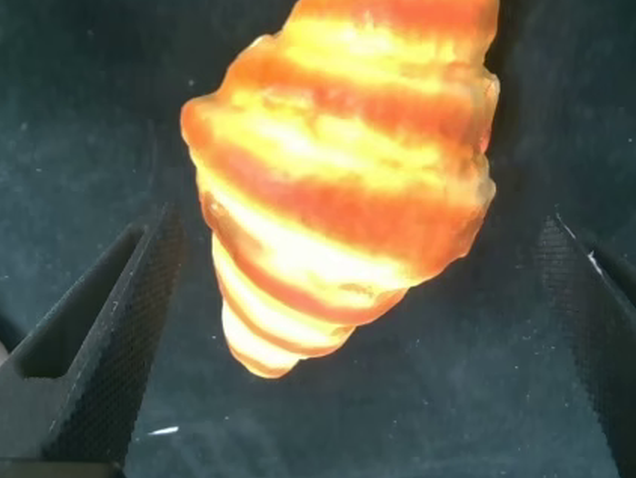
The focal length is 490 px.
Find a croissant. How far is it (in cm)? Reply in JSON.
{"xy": [348, 154], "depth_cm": 10.6}
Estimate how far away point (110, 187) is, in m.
0.17
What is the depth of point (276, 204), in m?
0.11
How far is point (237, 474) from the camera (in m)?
0.25
